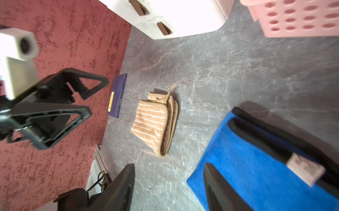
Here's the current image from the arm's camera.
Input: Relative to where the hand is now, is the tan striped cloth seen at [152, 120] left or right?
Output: left
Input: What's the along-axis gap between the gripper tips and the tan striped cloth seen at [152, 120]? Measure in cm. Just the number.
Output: 19.8
